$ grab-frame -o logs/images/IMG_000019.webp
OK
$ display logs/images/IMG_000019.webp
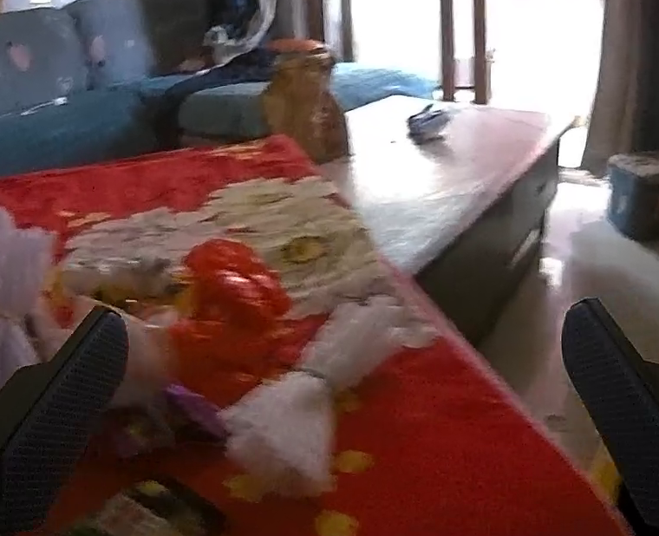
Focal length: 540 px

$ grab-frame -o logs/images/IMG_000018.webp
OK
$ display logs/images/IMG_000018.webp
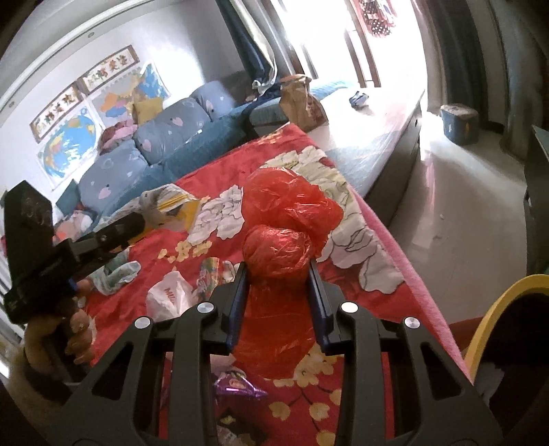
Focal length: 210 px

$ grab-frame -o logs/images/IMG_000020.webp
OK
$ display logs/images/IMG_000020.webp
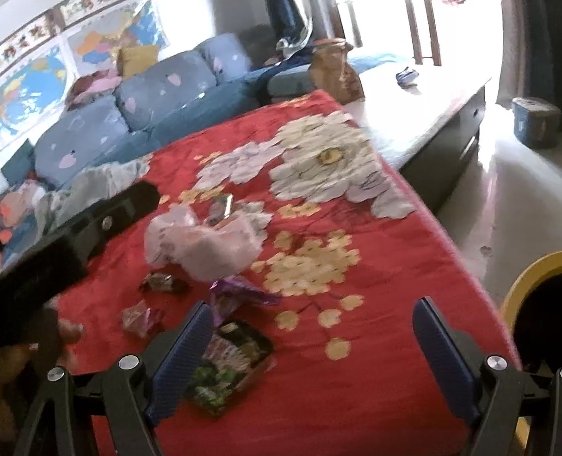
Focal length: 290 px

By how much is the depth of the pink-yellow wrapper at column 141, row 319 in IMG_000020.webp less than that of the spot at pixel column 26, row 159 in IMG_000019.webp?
5.1 ft
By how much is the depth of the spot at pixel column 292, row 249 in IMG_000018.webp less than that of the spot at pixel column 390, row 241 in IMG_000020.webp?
0.4 ft
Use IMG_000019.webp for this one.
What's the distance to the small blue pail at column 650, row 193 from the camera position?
around 5.0 ft
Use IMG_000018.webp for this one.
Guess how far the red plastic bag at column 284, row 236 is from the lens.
around 0.4 ft
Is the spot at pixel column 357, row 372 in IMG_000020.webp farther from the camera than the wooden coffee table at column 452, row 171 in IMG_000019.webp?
no
